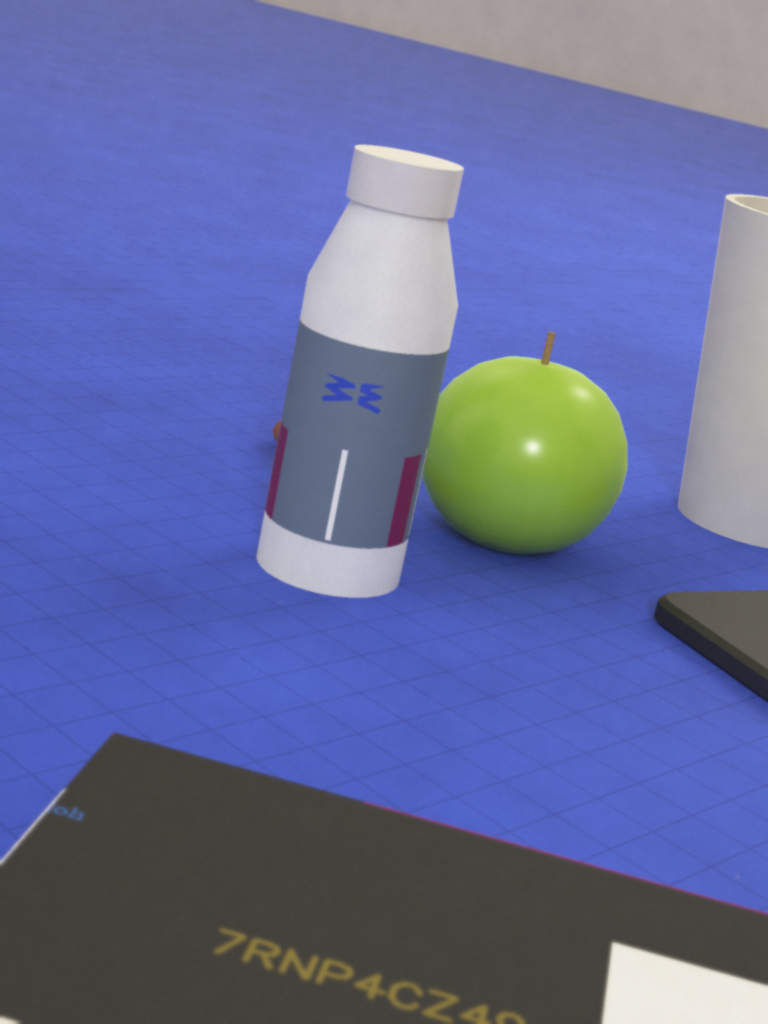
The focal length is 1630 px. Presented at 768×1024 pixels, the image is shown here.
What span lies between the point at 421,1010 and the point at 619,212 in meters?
1.263

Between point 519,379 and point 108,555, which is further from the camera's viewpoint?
point 519,379

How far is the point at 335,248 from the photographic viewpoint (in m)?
0.440

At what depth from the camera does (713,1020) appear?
251 millimetres

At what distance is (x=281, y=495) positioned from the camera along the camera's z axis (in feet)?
1.506

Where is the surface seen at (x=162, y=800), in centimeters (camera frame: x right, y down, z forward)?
(-3.8, 5.0, 28.1)

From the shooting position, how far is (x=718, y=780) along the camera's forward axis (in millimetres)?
396

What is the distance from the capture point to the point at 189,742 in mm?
362

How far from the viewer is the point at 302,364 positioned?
1.471 feet

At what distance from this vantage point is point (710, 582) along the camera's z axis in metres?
0.535

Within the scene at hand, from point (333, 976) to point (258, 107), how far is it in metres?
1.525

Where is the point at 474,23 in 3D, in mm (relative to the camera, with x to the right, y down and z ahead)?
(205, -1106, 3700)

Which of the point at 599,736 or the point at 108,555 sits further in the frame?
the point at 108,555

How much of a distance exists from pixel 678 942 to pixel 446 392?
267mm

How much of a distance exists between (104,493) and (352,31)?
130.57 inches

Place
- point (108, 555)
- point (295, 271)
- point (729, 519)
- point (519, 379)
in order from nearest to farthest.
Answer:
point (108, 555), point (519, 379), point (729, 519), point (295, 271)

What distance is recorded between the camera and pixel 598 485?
0.499 m

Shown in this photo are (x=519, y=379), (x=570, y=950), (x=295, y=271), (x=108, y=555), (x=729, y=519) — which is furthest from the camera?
(x=295, y=271)

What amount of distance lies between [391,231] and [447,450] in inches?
3.50

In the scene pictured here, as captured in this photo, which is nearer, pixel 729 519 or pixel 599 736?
pixel 599 736

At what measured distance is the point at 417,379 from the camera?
44.4 centimetres

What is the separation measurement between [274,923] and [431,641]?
19.4 cm

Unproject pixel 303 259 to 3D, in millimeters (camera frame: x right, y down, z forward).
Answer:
(-46, -144, 934)
